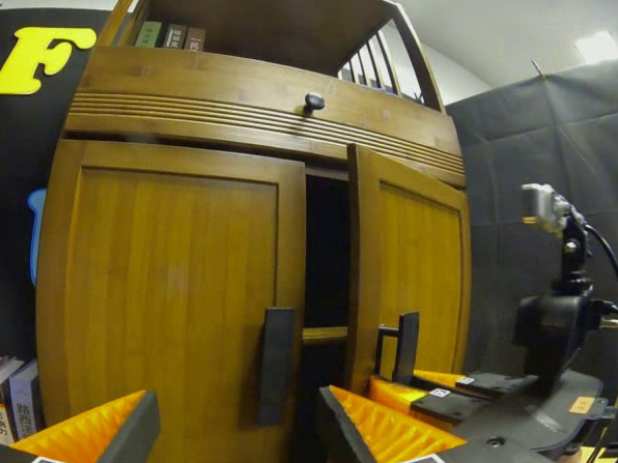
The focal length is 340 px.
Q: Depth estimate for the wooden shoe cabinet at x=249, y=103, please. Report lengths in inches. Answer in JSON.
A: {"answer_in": 14.4}
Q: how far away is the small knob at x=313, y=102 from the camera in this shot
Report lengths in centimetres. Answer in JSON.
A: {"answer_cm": 37.9}
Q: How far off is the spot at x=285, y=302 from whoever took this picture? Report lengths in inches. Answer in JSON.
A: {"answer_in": 13.6}
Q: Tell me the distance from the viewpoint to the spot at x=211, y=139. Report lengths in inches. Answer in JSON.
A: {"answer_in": 13.3}
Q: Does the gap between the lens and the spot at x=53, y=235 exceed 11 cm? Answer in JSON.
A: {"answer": true}
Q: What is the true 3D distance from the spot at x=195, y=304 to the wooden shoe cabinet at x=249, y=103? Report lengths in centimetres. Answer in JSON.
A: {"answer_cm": 26.8}
